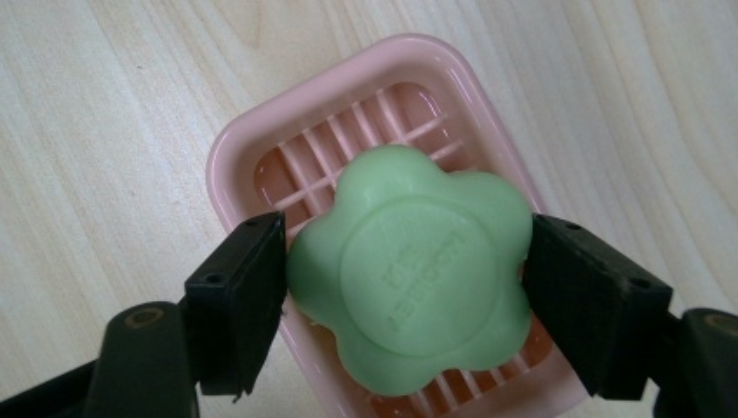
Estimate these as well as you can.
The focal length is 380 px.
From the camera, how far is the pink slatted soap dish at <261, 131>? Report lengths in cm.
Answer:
11.2
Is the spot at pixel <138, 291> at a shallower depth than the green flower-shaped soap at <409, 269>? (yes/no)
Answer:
No.
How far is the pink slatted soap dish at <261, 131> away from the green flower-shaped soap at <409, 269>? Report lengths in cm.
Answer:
6.5
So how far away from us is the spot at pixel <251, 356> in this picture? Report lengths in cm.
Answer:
7.4
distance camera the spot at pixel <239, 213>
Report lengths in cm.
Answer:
11.0
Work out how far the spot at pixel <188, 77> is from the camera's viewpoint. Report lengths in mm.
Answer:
140
